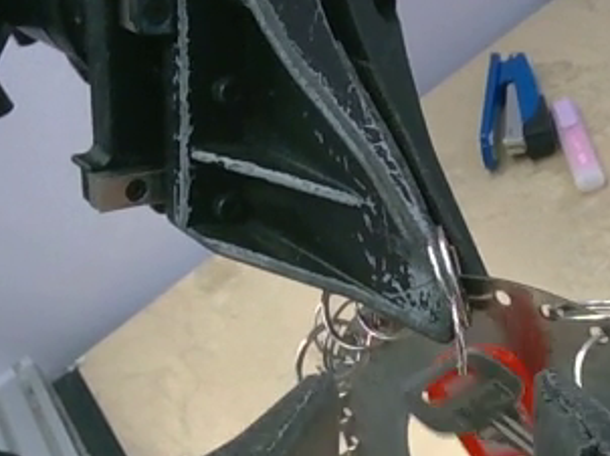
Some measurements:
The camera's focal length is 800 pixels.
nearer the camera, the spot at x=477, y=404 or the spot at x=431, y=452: The spot at x=477, y=404.
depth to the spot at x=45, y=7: 24.5 cm.
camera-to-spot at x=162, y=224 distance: 79.0 cm.
